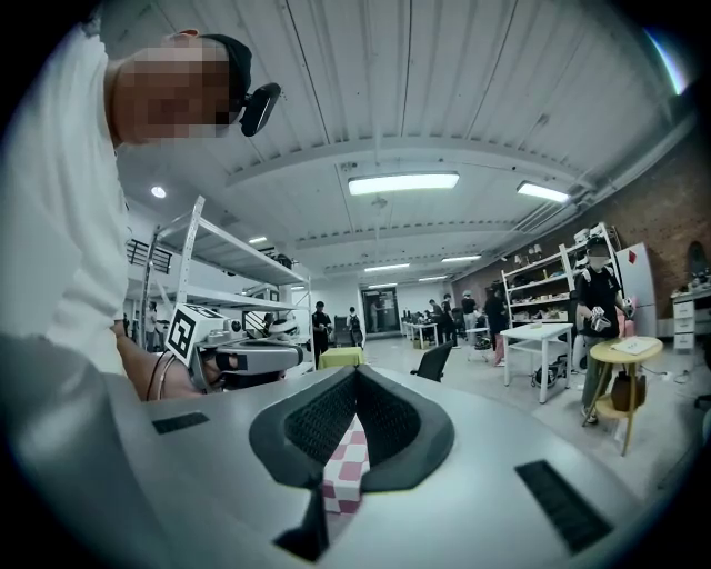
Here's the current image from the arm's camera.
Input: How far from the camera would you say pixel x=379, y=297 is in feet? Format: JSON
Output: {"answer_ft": 16.3}
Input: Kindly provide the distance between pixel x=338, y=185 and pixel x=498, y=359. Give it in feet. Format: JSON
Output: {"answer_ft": 13.4}
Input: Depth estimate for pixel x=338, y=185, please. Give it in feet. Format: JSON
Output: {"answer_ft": 6.6}
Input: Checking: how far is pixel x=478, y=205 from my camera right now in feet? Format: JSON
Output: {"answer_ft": 8.1}
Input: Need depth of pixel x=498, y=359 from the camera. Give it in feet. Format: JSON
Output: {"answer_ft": 8.2}
